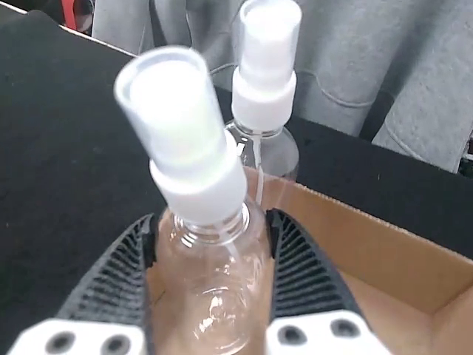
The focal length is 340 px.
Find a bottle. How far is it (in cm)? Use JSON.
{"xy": [263, 89], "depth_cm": 10.8}
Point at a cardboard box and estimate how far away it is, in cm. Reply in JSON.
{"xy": [409, 284], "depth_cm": 18.2}
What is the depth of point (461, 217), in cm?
24.1
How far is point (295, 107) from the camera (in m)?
0.48
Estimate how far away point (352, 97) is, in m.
0.41
